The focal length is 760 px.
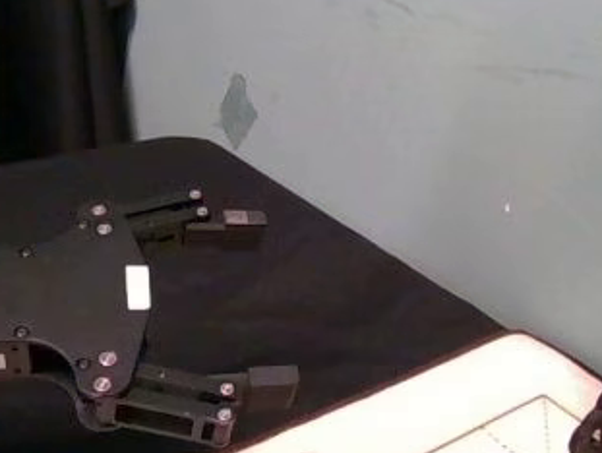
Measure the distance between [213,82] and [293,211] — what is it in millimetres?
219

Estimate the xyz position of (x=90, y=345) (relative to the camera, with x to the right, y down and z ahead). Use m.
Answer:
(-0.070, 0.040, 0.254)

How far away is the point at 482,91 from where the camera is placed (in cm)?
48.4

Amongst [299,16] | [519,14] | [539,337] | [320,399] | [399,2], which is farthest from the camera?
[299,16]

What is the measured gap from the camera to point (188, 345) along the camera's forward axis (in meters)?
0.45

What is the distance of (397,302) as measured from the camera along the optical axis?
0.50 meters

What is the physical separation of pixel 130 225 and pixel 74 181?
1.204ft

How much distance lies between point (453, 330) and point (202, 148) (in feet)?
1.07

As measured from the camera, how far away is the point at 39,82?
90.5cm

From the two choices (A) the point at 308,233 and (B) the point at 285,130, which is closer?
(A) the point at 308,233

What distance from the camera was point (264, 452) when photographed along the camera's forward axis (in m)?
0.38

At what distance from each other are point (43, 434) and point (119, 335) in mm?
152

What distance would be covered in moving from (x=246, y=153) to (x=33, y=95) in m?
0.34

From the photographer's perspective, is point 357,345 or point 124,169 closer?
point 357,345

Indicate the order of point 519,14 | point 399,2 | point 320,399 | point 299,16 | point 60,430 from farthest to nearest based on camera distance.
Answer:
point 299,16, point 399,2, point 519,14, point 320,399, point 60,430

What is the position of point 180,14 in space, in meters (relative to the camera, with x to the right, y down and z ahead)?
(-0.122, -0.216, 0.782)

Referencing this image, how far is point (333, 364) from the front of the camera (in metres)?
0.44

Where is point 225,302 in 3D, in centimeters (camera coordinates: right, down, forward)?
(-4.8, 4.9, 48.6)

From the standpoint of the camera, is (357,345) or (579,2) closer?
(579,2)

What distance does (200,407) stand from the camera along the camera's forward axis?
256 millimetres

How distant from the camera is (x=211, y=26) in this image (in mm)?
737

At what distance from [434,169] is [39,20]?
0.56m

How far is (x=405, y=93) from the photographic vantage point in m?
0.54
